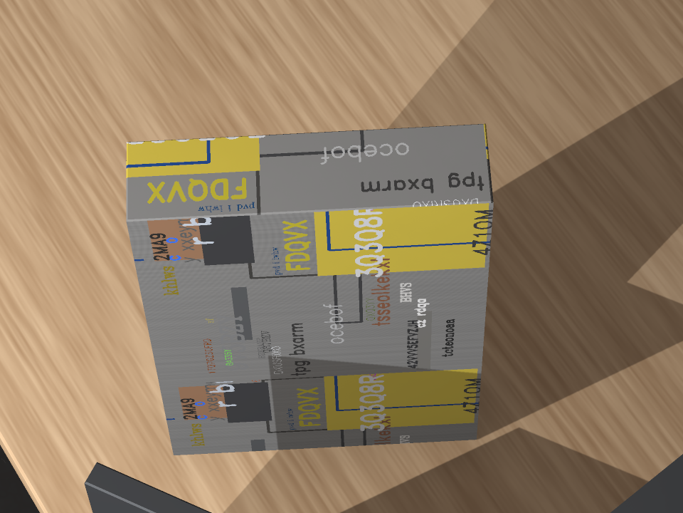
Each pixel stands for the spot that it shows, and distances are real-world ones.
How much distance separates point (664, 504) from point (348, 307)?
220mm

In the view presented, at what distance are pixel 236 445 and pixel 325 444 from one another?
57mm

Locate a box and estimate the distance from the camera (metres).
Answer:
[314, 285], 1.252 metres

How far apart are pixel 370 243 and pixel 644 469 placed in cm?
31.0

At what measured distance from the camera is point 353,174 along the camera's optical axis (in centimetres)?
119.5

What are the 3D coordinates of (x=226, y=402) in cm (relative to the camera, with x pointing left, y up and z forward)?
(7.1, -9.0, 137.3)

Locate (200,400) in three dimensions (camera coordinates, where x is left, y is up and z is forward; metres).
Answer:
(0.087, -0.089, 1.369)

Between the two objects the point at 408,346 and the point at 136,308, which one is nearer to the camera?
the point at 408,346

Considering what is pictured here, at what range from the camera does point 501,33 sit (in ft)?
5.249

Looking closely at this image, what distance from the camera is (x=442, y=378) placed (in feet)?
4.459

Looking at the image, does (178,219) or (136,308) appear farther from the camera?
(136,308)

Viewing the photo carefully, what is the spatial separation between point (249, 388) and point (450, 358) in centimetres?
12.6

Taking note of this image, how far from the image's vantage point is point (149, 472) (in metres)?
1.430

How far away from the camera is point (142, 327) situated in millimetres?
1484

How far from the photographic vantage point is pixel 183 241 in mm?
1204

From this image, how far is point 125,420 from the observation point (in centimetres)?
144.9

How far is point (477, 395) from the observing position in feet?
4.530
